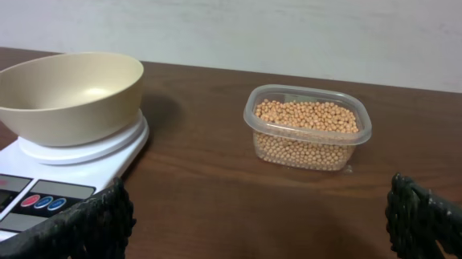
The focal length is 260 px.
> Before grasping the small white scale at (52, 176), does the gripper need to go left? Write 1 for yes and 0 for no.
1
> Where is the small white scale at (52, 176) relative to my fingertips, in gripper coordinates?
left 229 mm, down 114 mm, forward 162 mm
